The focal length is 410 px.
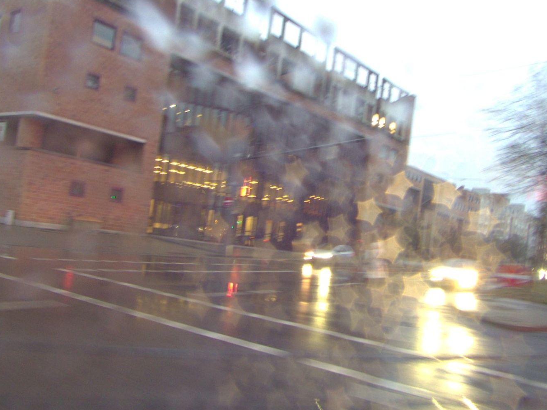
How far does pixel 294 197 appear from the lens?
3373 centimetres

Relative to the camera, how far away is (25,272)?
2396 centimetres

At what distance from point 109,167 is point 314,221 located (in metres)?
17.1

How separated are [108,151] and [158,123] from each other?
4910mm

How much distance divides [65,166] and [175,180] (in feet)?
23.8

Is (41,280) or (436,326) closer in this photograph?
(436,326)

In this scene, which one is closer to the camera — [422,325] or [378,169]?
[422,325]

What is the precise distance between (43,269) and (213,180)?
12.4 metres

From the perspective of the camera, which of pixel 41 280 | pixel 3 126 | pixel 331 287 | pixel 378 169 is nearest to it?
pixel 331 287

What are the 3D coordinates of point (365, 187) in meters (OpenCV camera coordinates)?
(10.23, -1.86, 45.06)

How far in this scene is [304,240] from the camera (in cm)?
3467

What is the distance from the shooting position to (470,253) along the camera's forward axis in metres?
10.5

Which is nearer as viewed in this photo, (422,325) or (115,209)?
(422,325)

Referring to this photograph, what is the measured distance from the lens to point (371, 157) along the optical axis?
45.3 m

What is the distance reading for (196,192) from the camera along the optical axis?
3026cm

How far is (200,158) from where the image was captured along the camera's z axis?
30.4 m

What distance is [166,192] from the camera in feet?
97.7

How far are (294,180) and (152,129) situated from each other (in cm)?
1175

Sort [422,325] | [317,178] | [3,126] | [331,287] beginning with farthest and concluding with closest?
[317,178] > [3,126] > [331,287] > [422,325]

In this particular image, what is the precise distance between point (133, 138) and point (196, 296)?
1151 cm

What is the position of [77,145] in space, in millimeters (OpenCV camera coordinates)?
(-14806, -4301, 31527)

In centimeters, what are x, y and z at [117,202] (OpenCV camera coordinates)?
(-1089, -17, 2872)

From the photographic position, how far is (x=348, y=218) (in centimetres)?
4058
